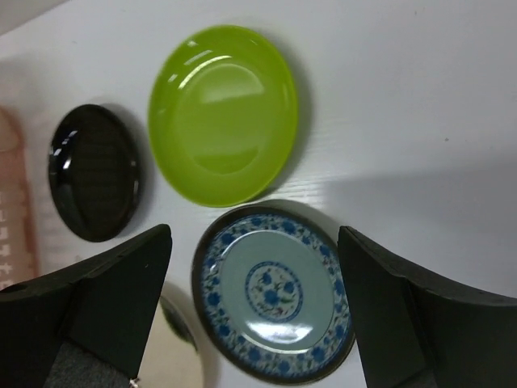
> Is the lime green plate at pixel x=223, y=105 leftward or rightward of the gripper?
The answer is left.
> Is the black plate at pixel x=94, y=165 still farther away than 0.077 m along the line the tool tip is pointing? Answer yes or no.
yes
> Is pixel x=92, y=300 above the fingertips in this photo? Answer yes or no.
No.
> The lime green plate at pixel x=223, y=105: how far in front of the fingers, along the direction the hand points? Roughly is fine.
15 cm more.
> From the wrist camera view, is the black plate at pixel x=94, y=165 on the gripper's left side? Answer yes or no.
yes
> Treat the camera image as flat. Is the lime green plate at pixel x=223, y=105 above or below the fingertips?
In the camera image, the lime green plate at pixel x=223, y=105 is above the fingertips.
